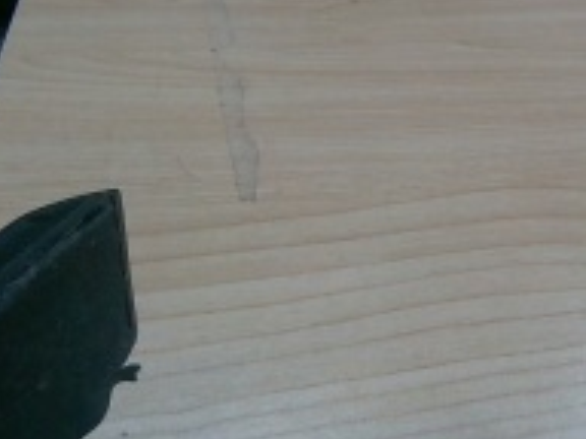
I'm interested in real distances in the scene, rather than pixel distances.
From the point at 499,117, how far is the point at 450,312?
9.8cm

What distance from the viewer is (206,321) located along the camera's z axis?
0.163 meters

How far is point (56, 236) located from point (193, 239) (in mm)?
106

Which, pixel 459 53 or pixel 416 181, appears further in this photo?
pixel 459 53

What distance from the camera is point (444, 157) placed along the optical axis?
21.4cm

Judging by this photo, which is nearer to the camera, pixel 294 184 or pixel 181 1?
pixel 294 184

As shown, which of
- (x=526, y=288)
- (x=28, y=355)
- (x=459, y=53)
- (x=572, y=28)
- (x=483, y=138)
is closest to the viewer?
(x=28, y=355)

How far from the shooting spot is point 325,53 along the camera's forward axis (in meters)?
0.267

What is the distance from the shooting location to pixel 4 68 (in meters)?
0.254

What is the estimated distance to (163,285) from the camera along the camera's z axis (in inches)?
6.77

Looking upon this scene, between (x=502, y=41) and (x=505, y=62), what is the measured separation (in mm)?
22

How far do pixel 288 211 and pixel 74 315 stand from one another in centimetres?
11.7

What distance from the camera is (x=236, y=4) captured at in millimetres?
300

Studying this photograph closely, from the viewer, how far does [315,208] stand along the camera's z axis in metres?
0.194

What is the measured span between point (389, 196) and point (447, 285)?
38mm

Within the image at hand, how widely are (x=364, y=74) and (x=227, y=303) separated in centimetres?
12.4

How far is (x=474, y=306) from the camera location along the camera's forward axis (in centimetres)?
16.5

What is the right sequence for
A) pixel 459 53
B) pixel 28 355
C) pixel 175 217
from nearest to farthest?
pixel 28 355 → pixel 175 217 → pixel 459 53

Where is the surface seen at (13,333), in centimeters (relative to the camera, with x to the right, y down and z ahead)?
(-2.7, 1.1, 6.9)

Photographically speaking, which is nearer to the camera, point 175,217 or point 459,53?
point 175,217

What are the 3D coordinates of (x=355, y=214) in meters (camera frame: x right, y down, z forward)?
(0.019, -0.001, 0.192)

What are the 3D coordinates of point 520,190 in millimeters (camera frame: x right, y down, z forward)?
(71, -9, 200)

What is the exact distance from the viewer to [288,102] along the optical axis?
238 millimetres
